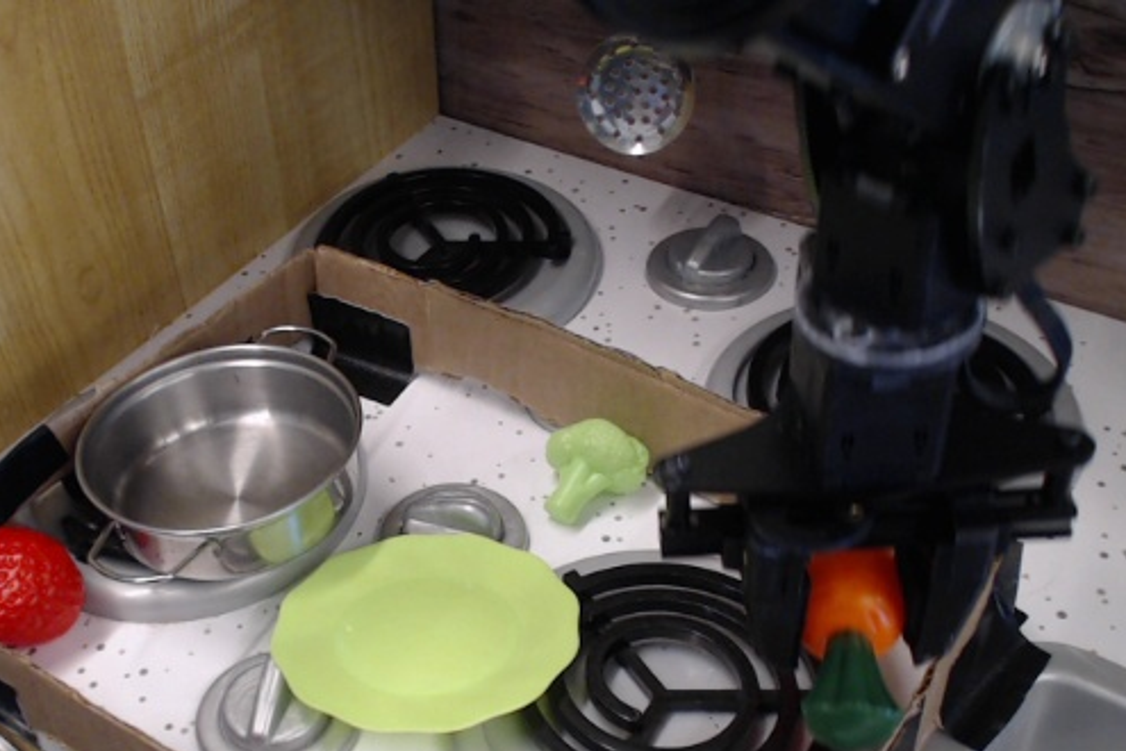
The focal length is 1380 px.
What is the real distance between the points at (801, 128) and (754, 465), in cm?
8.4
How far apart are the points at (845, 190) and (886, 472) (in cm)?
7.2
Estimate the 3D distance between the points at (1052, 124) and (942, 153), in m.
0.023
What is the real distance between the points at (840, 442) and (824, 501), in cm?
3.6
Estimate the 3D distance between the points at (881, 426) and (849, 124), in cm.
6.7
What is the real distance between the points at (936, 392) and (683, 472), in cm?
6.2
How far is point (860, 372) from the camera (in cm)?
29.4
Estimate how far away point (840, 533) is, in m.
0.346
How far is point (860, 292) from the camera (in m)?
0.293
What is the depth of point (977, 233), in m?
0.266
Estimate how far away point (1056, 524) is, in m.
0.342
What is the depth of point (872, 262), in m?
0.286
